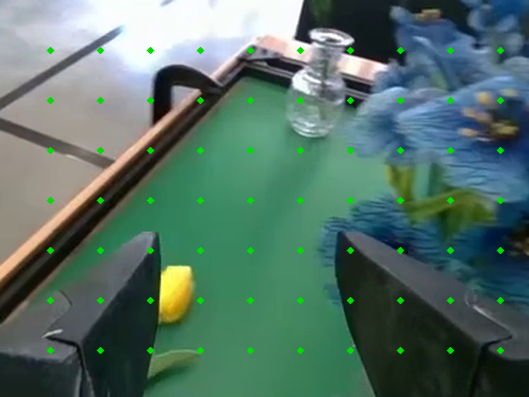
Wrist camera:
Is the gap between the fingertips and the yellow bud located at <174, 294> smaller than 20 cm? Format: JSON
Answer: {"value": false}
